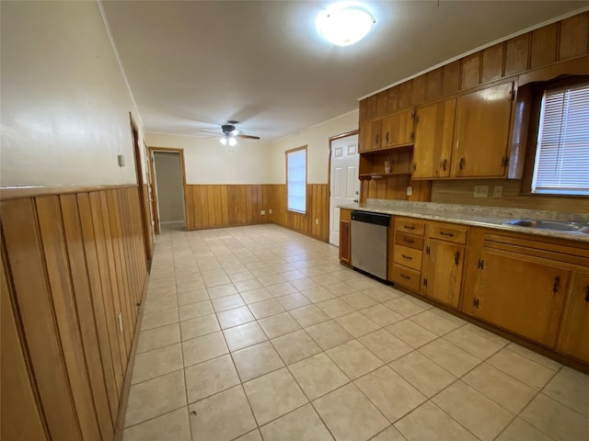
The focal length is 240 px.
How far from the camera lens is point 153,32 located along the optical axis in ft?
6.48

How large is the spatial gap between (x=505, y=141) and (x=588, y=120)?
1.75ft

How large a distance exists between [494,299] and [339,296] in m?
1.36

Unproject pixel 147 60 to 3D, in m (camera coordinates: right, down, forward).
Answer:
(-1.44, -1.57, 2.39)

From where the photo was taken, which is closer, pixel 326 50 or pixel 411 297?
pixel 326 50

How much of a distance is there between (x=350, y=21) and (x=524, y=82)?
5.08 ft

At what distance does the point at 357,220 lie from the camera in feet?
10.8

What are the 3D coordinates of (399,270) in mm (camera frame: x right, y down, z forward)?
(1211, 576, 2803)

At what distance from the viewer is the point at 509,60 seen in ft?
6.84

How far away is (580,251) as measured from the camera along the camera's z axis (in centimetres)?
158

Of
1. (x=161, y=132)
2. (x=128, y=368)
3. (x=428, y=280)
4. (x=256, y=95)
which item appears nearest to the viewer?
(x=128, y=368)

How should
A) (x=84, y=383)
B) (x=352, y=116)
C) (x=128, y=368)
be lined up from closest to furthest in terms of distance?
1. (x=84, y=383)
2. (x=128, y=368)
3. (x=352, y=116)

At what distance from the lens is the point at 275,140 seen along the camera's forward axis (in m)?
6.72

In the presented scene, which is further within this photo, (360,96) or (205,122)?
(205,122)

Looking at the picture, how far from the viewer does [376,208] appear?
334 cm

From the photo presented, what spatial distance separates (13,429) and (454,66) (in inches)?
139

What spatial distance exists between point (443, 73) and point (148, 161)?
5597 millimetres

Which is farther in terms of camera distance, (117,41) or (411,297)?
(411,297)

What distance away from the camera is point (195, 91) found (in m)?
3.15

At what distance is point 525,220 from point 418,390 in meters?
1.76

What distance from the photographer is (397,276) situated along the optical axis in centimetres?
284

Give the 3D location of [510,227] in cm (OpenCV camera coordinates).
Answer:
(166, 5, 187)

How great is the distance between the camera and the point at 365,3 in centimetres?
166
